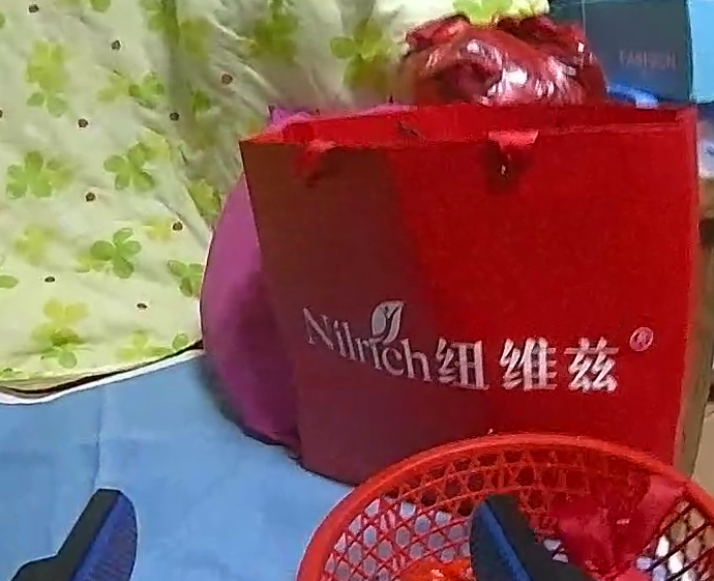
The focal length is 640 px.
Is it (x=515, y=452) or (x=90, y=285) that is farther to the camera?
(x=90, y=285)

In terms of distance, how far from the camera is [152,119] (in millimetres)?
1135

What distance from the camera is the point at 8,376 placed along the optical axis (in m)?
0.946

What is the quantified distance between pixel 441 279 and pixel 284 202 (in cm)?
14.2

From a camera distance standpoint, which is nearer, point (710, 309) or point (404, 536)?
point (404, 536)

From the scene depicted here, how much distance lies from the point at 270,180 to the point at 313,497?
295 mm

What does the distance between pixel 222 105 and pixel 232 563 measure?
2.372 feet

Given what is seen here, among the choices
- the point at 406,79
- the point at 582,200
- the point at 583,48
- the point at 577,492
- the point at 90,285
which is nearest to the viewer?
the point at 582,200

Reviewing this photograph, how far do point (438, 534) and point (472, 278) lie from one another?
0.170 metres

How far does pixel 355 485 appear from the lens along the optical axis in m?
0.576

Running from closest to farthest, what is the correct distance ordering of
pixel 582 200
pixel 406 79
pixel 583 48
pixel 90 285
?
pixel 582 200 < pixel 583 48 < pixel 406 79 < pixel 90 285

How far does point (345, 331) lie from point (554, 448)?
181mm

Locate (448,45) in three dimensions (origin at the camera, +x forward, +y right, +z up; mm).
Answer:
(567, 89, 231)

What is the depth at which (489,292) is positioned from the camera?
0.397 m

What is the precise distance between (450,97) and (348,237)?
0.210 metres

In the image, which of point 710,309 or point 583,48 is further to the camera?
point 710,309

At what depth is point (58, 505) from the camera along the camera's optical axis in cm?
60.1

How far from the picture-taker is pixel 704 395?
687 mm

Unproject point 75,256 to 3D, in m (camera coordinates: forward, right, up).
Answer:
(1.098, -0.520, 0.068)

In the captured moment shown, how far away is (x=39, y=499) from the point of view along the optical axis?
0.616 meters

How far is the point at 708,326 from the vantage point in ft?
2.141

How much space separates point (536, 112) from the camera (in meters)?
0.468

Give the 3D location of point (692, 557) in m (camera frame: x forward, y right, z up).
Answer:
(0.310, 0.199, -0.150)
